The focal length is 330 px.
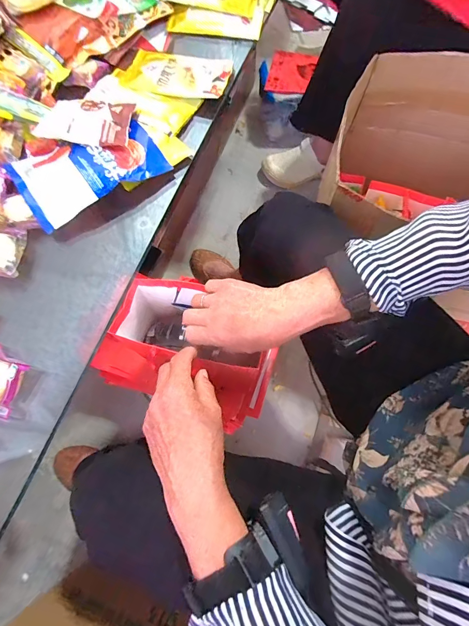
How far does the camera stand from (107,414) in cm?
81.9

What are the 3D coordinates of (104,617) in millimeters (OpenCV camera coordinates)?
(-189, 443, 479)

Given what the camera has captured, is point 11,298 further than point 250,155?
No

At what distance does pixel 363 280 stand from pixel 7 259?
1.249ft

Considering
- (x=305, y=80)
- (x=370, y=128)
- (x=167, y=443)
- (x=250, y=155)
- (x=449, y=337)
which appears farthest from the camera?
(x=250, y=155)

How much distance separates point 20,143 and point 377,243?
0.468 m

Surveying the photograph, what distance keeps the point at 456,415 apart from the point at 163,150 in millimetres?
460

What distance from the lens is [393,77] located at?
0.630m

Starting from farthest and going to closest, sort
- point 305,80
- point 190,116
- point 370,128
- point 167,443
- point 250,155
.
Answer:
point 250,155, point 305,80, point 370,128, point 190,116, point 167,443

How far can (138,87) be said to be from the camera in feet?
1.539

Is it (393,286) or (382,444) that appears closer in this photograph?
(393,286)

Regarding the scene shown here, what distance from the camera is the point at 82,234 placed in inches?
16.93

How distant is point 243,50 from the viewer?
1.774 feet

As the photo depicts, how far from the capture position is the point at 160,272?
35.21 inches

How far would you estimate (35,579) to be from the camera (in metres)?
0.694

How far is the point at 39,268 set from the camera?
412mm

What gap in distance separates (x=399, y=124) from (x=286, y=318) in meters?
0.642

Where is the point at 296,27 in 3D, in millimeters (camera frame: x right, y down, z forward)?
(229, -1050, 1211)

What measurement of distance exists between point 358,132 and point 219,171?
429 mm

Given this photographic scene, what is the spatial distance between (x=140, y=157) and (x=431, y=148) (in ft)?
2.258

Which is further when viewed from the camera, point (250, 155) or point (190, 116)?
point (250, 155)

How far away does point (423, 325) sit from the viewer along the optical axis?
0.424 m

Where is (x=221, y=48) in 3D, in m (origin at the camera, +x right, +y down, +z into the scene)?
(-0.022, -0.438, 0.546)
